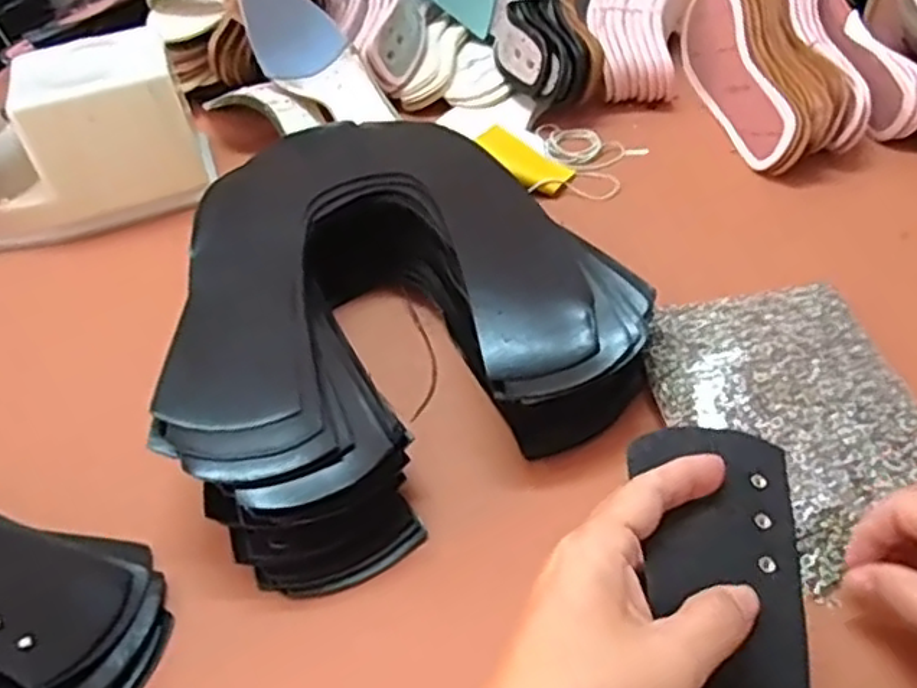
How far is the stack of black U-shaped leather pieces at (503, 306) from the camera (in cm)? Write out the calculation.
Edge pixels: (232, 553), (651, 288)
Actual size ≈ 30.7 cm
Size in the image = √((651 - 232)² + (553 - 288)²) = 496 px
Focal length ≈ 800 px
Distance from the camera = focal length · actual size / size in the image = 800 · 30.7 / 496 = 49.5 cm
